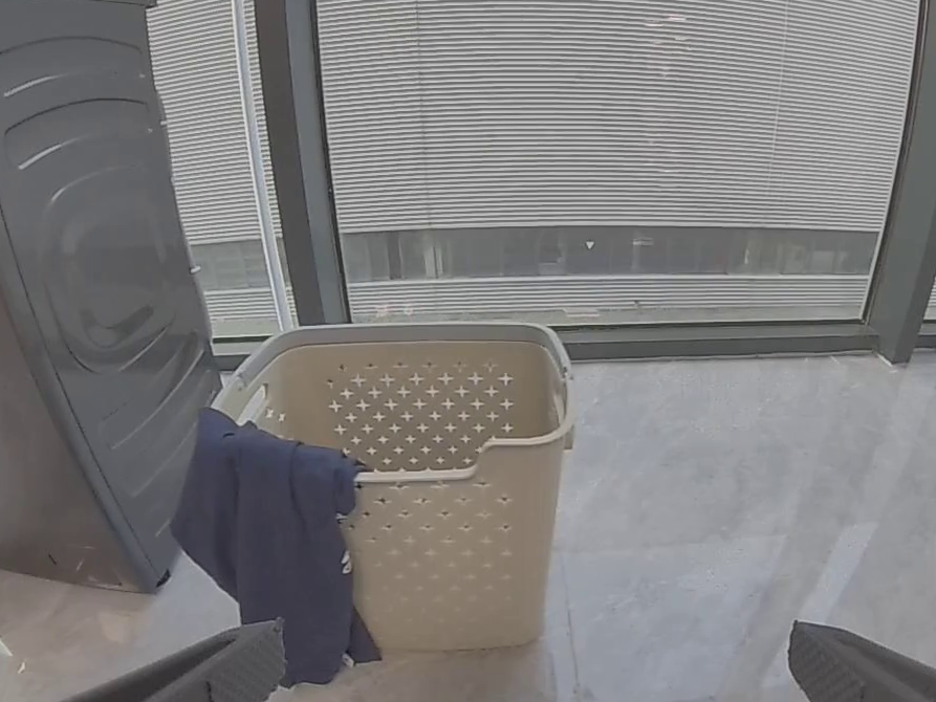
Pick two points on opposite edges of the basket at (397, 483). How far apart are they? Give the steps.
Real size ≈ 42.1 cm
Opposite edges: (391, 323), (405, 651)
Size in the image = √((405 − 391)² + (651 − 323)²) = 328 px
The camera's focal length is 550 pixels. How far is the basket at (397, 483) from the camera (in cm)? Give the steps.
Depth = focal length × real size ÷ size in the image = 550 × 42.1 ÷ 328 = 70.6 cm
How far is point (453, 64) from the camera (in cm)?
107.3
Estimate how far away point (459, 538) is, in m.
0.535
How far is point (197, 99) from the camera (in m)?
1.039
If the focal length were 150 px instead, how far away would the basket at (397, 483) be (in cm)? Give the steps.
Depth = focal length × real size ÷ size in the image = 150 × 42.1 ÷ 328 = 19.3 cm
